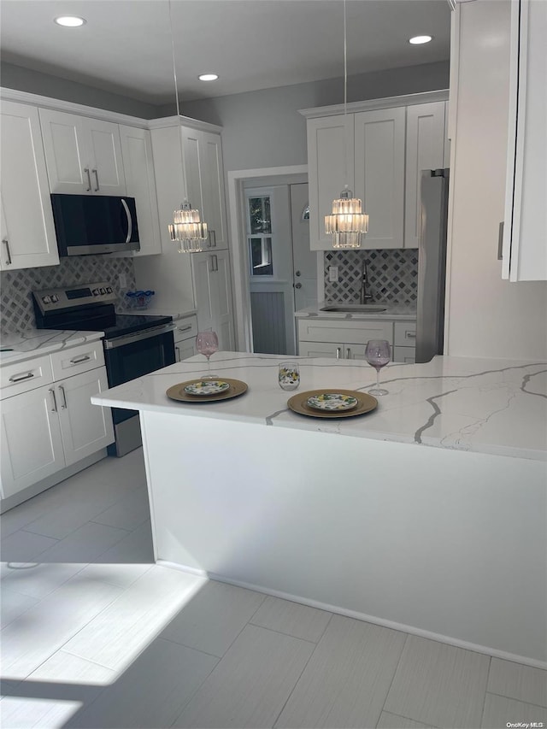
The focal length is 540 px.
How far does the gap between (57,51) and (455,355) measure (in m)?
3.12

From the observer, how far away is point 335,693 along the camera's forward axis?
71.7 inches

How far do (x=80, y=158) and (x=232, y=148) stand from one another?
1.64 meters

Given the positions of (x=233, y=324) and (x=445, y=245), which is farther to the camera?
(x=233, y=324)

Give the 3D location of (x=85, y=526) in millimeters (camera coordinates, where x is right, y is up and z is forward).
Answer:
(-1044, -895, 2992)

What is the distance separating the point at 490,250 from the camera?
253 centimetres

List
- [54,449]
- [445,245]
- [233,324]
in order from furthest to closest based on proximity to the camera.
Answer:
[233,324] → [54,449] → [445,245]

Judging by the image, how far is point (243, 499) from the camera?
2.28m

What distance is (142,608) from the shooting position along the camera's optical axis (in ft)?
7.51

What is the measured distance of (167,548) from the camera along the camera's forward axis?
8.33ft

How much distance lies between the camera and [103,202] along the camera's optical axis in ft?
13.0

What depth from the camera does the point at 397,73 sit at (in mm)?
4285

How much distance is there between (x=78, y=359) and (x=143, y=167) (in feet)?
6.04

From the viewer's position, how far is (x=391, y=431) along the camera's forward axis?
176 cm

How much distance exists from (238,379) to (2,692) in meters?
1.45

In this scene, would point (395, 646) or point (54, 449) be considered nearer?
point (395, 646)

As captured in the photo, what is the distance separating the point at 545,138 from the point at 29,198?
313cm

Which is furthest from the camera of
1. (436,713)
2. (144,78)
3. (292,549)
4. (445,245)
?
(144,78)

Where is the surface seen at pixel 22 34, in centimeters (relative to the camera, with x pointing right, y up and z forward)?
(-146, 192, 314)

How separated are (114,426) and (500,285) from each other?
2.71 meters

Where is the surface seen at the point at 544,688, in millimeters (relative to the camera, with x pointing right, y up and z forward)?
(895, -1072, 1788)

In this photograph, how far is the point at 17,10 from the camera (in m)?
2.80

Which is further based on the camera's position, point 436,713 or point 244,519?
point 244,519
